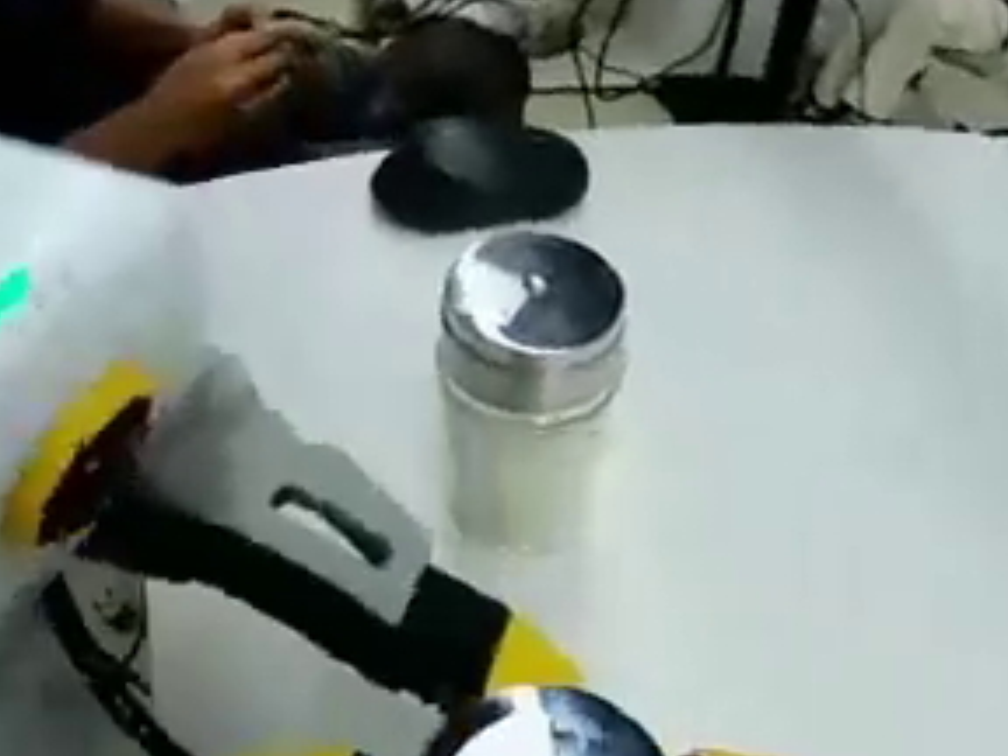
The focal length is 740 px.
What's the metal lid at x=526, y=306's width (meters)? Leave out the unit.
0.042

